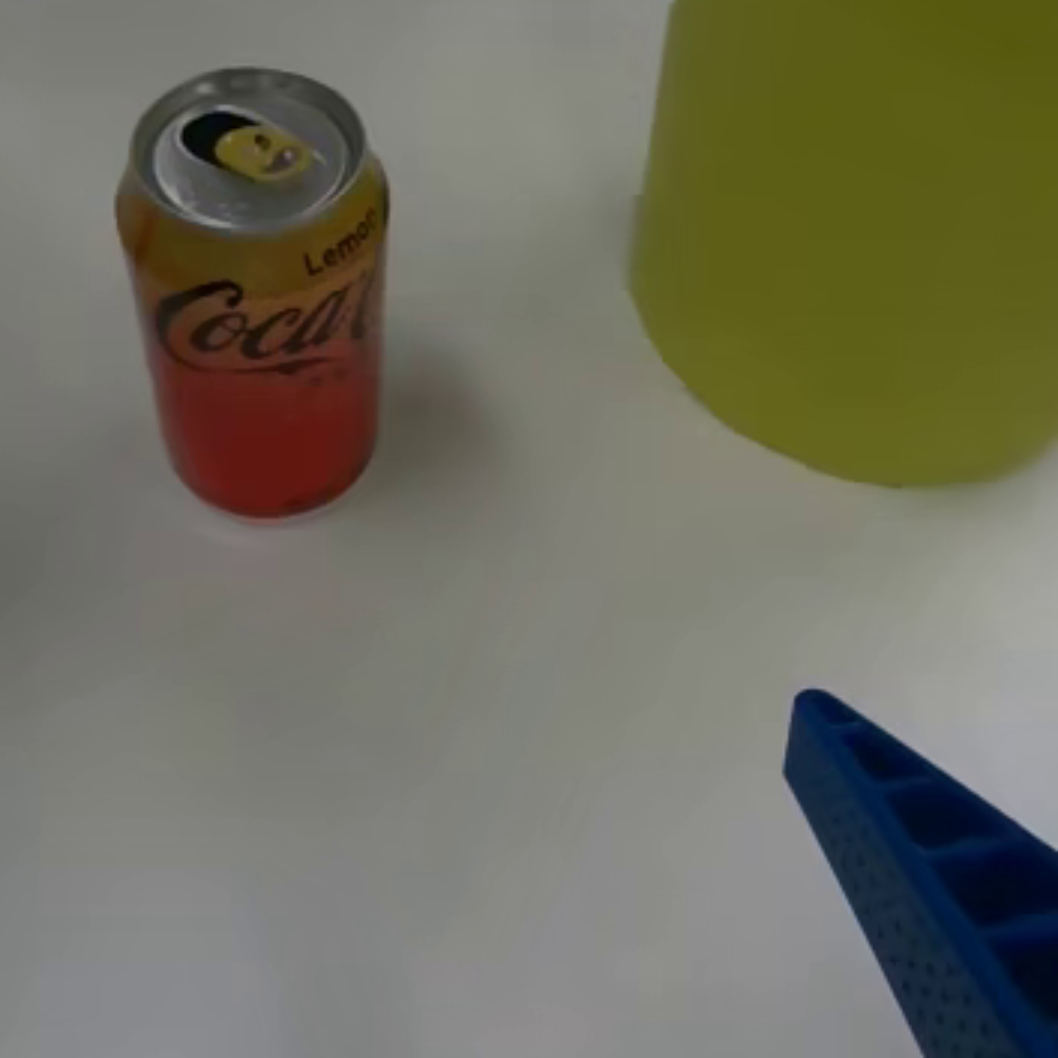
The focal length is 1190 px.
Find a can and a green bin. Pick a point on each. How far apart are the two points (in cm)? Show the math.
Can: pixel (259, 301), depth ≈ 26.6 cm
Green bin: pixel (885, 25), depth ≈ 25.1 cm
Offset across the image ≈ 14.8 cm
Depth offset = 26.6 − 25.1 = 1.5 cm
Straight-line distance = √(offset across the image² + depth offset²) = √(14.8² + 1.5²) = 14.9 cm
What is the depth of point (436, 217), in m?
0.432
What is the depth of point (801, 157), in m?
0.295
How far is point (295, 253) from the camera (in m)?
0.261
